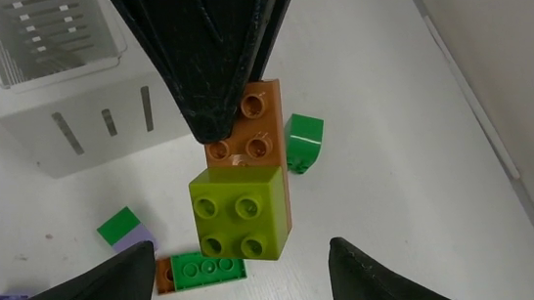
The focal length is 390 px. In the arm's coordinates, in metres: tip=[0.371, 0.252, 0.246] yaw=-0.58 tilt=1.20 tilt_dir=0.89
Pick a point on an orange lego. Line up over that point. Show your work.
Orange lego: at (256, 143)
Going straight down, the gripper lands at: (241, 249)
Gap right in the picture ≈ 0.004 m
Gap up in the picture ≈ 0.038 m
Picture right, in the arm's axes = (cos(yaw), sin(yaw)) = (cos(-0.58), sin(-0.58)) = (0.836, -0.548)
Picture up, in the arm's axes = (-sin(yaw), cos(yaw)) = (0.548, 0.836)
Move = gap right × picture right + gap up × picture up = 0.004 × (0.836, -0.548) + 0.038 × (0.548, 0.836) = (0.024, 0.030) m
Target = tip + move = (0.371, 0.252) + (0.024, 0.030) = (0.395, 0.282) m
Length of the move = √(0.024² + 0.030²) = 0.038 m
Lined up already (within 0.02 m)? 0.038 ≥ 0.02, so no
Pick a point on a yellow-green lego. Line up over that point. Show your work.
Yellow-green lego: at (239, 201)
Going straight down, the gripper lands at: (241, 249)
Gap right in the picture ≈ -0.004 m
Gap up in the picture ≈ 0.013 m
Picture right, in the arm's axes = (cos(yaw), sin(yaw)) = (cos(-0.58), sin(-0.58)) = (0.836, -0.548)
Picture up, in the arm's axes = (-sin(yaw), cos(yaw)) = (0.548, 0.836)
Move = gap right × picture right + gap up × picture up = -0.004 × (0.836, -0.548) + 0.013 × (0.548, 0.836) = (0.004, 0.013) m
Target = tip + move = (0.371, 0.252) + (0.004, 0.013) = (0.375, 0.265) m
Length of the move = √(0.004² + 0.013²) = 0.014 m
Lined up already (within 0.02 m)? 0.014 < 0.02, so yes
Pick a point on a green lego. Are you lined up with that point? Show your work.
Green lego: at (304, 130)
Going straight down, the gripper lands at: (241, 249)
Gap right in the picture ≈ 0.092 m
Gap up in the picture ≈ 0.145 m
Picture right, in the arm's axes = (cos(yaw), sin(yaw)) = (cos(-0.58), sin(-0.58)) = (0.836, -0.548)
Picture up, in the arm's axes = (-sin(yaw), cos(yaw)) = (0.548, 0.836)
Move = gap right × picture right + gap up × picture up = 0.092 × (0.836, -0.548) + 0.145 × (0.548, 0.836) = (0.156, 0.071) m
Target = tip + move = (0.371, 0.252) + (0.156, 0.071) = (0.527, 0.323) m
Length of the move = √(0.156² + 0.071²) = 0.171 m
Lined up (within 0.02 m)? 0.171 ≥ 0.02, so no
